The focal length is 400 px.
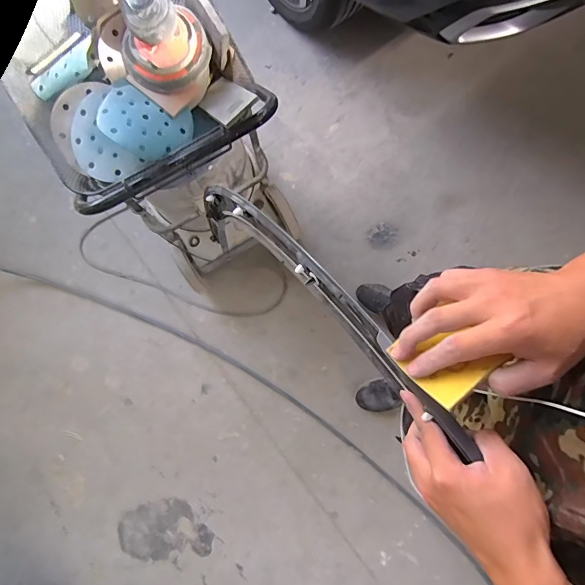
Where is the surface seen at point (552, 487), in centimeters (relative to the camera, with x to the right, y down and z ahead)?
(21.5, 16.2, 33.2)

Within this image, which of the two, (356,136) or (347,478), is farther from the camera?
(356,136)

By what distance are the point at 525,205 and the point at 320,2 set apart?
94.3 cm

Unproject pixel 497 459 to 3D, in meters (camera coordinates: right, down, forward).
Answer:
(0.168, 0.137, 0.327)

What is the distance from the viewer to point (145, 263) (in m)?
1.42

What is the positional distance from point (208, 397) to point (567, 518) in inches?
44.56

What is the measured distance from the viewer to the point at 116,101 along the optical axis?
2.068 ft

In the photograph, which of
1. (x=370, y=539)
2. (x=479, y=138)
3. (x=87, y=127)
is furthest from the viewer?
(x=479, y=138)

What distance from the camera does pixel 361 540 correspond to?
1.22 meters

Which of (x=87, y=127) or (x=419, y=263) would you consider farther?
(x=419, y=263)

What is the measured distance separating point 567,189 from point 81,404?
1798mm

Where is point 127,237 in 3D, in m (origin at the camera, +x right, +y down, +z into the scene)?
(-0.583, -0.194, 1.417)

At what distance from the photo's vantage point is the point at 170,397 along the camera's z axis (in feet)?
4.28

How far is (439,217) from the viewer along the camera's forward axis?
134.2 centimetres

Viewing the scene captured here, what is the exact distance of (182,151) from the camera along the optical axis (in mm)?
645

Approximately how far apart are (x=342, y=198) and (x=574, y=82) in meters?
1.08

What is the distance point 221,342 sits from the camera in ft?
4.49

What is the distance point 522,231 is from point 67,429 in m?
1.62

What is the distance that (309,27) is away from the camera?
4.657 feet

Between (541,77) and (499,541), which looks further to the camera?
(541,77)

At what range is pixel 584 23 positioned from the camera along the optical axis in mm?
1438

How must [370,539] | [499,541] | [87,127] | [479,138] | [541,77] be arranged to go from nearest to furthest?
[499,541], [87,127], [370,539], [479,138], [541,77]

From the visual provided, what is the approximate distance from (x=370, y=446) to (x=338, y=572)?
368 millimetres
